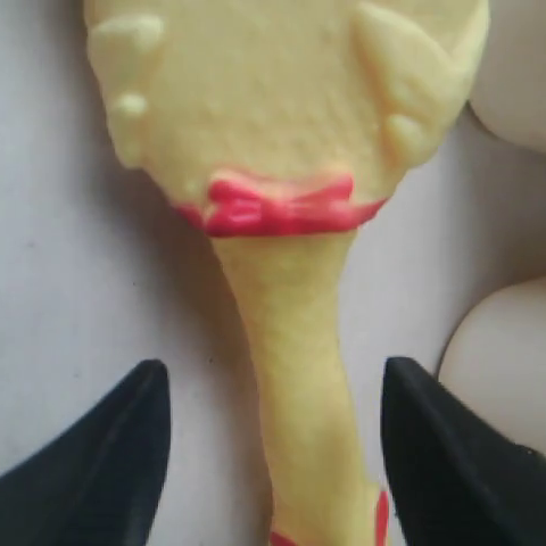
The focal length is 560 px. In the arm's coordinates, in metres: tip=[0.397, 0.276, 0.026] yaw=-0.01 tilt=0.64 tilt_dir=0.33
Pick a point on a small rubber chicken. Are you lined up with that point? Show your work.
Small rubber chicken: pixel (276, 116)
Spot straight below the gripper: (176, 340)
Error right in the picture ≈ -0.003 m
Error up in the picture ≈ 0.058 m
Picture right, in the arm's axes = (cos(yaw), sin(yaw)) = (cos(-0.01), sin(-0.01)) = (1.000, -0.010)
Picture up, in the arm's axes = (-sin(yaw), cos(yaw)) = (0.010, 1.000)
Move = error right × picture right + error up × picture up = -0.003 × (1.000, -0.010) + 0.058 × (0.010, 1.000) = (-0.002, 0.058) m
Target = tip + move = (0.397, 0.276) + (-0.002, 0.058) = (0.395, 0.334) m
Distance to move = √((-0.002)² + 0.058²) = 0.058 m
Lined up (within 0.02 m)? 0.058 ≥ 0.02, so no
